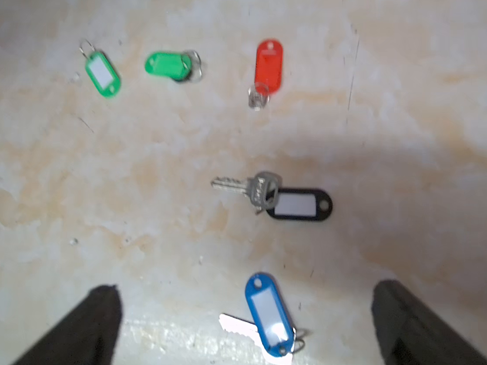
**From the camera, how far is the blue-tagged key near (269, 310)?**
Approx. 19.8 cm

**For alignment with the blue-tagged key near (269, 310), would you move the gripper left or right?**
Right

**In the eye-in-hand camera, how far vertically is the blue-tagged key near (269, 310) from the gripper's approach line?**
Down by 9.7 cm

